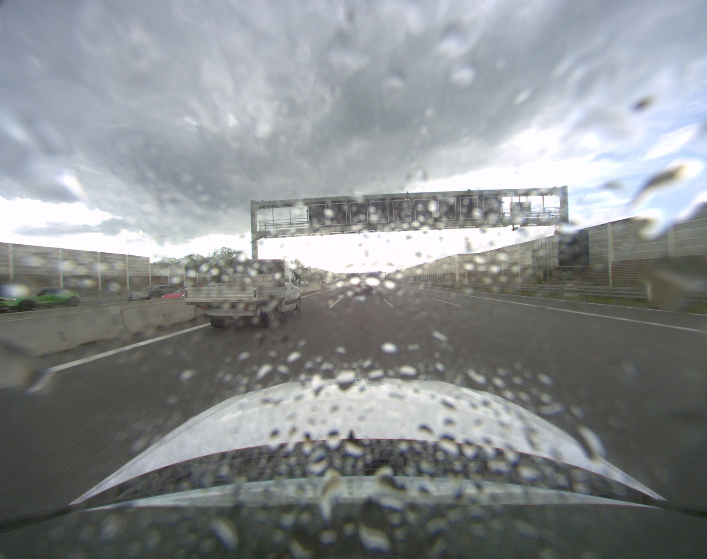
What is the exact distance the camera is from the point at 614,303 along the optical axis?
1506cm

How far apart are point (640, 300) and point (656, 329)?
12202 mm

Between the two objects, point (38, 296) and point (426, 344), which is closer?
point (426, 344)

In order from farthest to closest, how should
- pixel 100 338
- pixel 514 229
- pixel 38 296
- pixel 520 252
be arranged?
pixel 520 252 > pixel 514 229 > pixel 38 296 > pixel 100 338

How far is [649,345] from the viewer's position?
5722 millimetres

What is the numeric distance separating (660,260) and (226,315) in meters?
25.4

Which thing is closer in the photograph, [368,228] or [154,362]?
[154,362]

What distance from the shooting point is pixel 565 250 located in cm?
2124

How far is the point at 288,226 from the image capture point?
78.0 ft

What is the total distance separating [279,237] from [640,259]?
27.5 meters

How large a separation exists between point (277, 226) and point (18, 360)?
65.1 ft

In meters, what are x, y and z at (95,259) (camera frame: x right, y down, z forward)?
(-33.90, -2.31, 34.04)

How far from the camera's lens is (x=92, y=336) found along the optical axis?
6.56 meters

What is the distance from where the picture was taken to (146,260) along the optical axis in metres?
42.0

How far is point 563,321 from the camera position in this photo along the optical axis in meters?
8.96

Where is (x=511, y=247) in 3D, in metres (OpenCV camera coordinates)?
(20.12, -3.91, 34.92)

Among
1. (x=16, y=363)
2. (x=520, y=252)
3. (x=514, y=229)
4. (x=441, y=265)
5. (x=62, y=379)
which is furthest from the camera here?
(x=441, y=265)

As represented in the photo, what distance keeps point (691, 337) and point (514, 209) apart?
18.1 meters

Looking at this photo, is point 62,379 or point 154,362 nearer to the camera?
point 62,379

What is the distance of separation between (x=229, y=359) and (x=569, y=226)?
2654 centimetres

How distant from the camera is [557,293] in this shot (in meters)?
22.2

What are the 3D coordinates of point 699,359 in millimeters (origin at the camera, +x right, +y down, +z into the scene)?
(6083, 1435, 4721)

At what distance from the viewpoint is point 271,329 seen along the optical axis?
831cm
